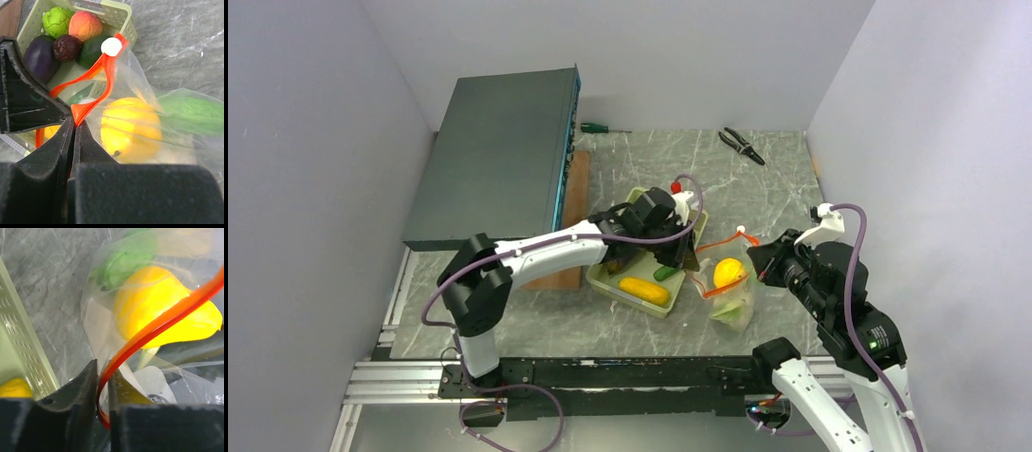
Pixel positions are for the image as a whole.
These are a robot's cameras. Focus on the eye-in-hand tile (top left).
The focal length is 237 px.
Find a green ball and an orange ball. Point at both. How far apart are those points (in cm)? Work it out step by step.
Green ball: at (56, 20), depth: about 46.1 cm
Orange ball: at (85, 25), depth: about 43.5 cm
Difference in the image plane: about 5.8 cm
Depth difference = 46.1 - 43.5 = 2.6 cm
Straight-line distance = sqrt(difference in the image plane^2 + depth difference^2) = sqrt(5.8^2 + 2.6^2) = 6.4 cm
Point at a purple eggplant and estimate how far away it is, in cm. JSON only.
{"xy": [40, 55], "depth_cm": 45.2}
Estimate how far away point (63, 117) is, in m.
0.291
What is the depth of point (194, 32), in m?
0.403
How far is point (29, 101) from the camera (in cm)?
26.6
